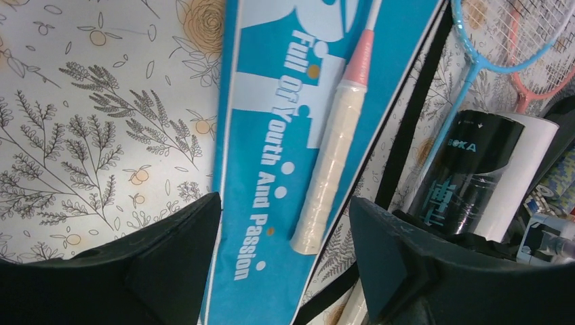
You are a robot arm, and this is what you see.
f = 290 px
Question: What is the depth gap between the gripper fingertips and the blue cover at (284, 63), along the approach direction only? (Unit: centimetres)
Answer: Around 13.1cm forward.

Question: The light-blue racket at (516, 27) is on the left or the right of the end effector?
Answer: Right, I think.

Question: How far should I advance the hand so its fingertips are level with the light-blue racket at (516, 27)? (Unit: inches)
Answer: Estimated 10.7in.

